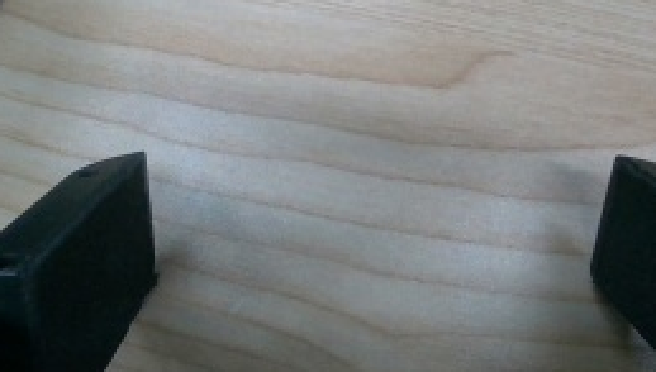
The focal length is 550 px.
1. Quick one: depth of the spot at pixel (322, 59), in metres? Return JSON.
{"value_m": 0.121}
2. How far off is the spot at pixel (449, 72) from the spot at pixel (335, 332), in metres? Return JSON.
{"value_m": 0.061}
3. distance camera the spot at pixel (274, 173)
In metres, please. Return JSON.
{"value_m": 0.109}
4. Give the depth of the spot at pixel (16, 105) relative to the camera. In metres, please. Return JSON.
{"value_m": 0.115}
5. Quick one: depth of the spot at pixel (340, 110), in metres? Return JSON.
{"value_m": 0.115}
6. Any idea how far the spot at pixel (340, 110) is from the spot at pixel (601, 196), in metres? Return JSON.
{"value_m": 0.054}
